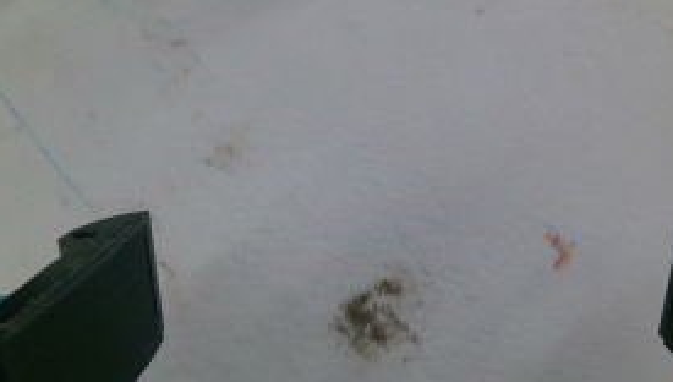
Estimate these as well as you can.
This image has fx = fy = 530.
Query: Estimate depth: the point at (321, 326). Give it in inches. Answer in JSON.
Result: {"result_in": 6}
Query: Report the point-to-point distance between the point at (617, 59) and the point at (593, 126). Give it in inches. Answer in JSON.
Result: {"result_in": 1}
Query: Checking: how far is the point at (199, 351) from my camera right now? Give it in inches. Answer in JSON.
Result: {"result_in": 6}
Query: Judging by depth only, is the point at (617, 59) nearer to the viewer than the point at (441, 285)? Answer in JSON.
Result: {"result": false}
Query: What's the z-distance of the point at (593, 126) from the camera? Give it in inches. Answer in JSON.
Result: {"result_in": 7}
